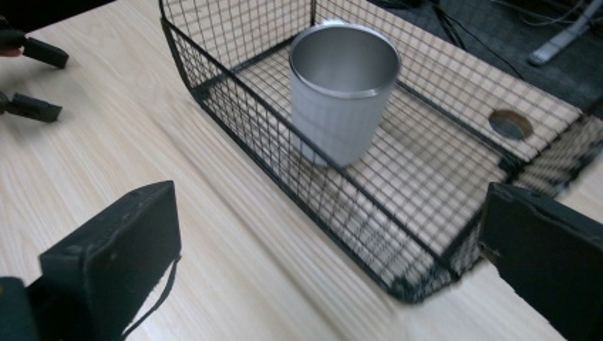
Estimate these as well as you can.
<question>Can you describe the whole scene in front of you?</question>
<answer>A black wire mesh basket sits on a pale wood-grain tabletop, with a silvery cup standing inside it. Two dark gripper fingers show at the left and right edges of my view, and two more dark finger-like parts are at the upper left. Beyond the table there is a dark floor with some cables.</answer>
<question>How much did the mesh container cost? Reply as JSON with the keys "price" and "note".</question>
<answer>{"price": null, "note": "I can't tell the price from the photo."}</answer>
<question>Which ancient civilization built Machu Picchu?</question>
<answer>The Inca</answer>
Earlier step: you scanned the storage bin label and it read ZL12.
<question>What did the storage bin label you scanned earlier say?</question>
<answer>The storage bin label said ZL12.</answer>
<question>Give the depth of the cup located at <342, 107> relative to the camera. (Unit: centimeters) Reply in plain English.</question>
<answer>The scene depth at the cup located at <342, 107> is 22.2 cm.</answer>
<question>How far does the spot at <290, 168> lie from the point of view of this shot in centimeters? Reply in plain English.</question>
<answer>Along the camera's viewing axis, the spot at <290, 168> is 31.1 cm out.</answer>
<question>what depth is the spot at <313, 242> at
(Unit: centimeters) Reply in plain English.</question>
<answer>The camera is separated from the spot at <313, 242> by 27.2 cm.</answer>
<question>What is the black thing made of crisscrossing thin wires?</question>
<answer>A wire mesh basket</answer>
